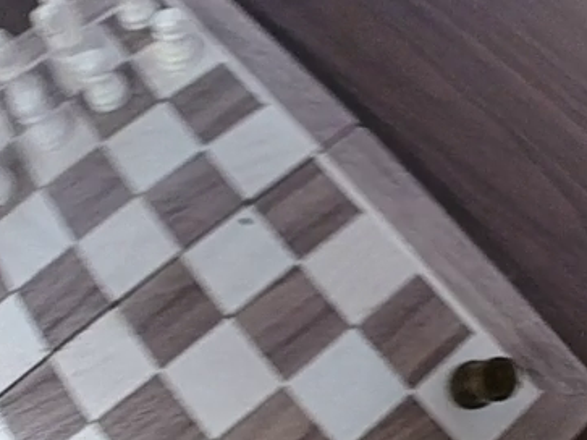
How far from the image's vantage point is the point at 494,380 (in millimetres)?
146

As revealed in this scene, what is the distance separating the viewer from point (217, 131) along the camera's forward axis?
0.21 meters

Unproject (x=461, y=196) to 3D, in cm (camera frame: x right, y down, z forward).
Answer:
(7.2, -1.0, 22.8)

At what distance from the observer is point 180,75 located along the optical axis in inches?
8.73

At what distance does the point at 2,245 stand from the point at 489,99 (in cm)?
22.4

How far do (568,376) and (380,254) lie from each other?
0.08 metres

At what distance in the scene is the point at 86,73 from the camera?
0.20m

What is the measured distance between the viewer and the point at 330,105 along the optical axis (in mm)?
215

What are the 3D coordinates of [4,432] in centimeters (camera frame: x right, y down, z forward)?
(-10.6, 7.6, 17.0)

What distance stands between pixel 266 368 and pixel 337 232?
5.4 cm

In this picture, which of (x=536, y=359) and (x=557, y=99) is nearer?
(x=536, y=359)

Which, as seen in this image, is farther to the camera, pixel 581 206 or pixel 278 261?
pixel 581 206

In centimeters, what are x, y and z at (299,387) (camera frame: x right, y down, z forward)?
(0.2, 5.6, 17.7)

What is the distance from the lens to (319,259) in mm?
193

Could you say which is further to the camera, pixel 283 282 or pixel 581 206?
pixel 581 206

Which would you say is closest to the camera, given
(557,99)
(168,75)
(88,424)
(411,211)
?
(88,424)

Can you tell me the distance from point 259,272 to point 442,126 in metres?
0.11

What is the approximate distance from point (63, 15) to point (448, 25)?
0.18 metres

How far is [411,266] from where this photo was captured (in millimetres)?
191

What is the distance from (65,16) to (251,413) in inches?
6.53

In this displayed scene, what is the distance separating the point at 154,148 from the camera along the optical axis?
0.21 metres

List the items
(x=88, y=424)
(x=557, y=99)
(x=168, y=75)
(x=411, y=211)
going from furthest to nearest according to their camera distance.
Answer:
(x=557, y=99) → (x=168, y=75) → (x=411, y=211) → (x=88, y=424)

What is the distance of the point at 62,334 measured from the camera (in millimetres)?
183
